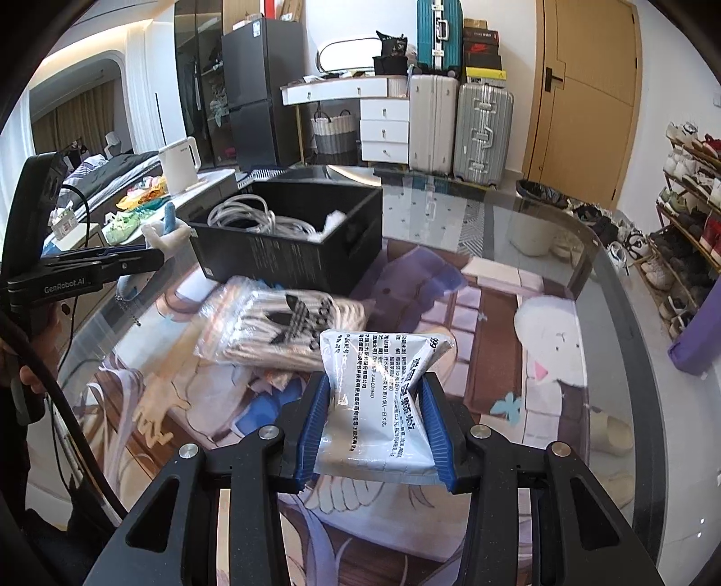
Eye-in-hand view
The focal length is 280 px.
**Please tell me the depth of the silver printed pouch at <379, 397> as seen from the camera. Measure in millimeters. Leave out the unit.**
117

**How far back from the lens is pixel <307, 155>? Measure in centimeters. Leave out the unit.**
210.0

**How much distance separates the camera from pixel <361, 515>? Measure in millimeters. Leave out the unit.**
128

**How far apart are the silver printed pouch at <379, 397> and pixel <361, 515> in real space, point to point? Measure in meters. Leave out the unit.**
0.081

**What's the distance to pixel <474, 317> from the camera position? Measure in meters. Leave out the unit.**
0.237

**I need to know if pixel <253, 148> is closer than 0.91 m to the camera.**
no

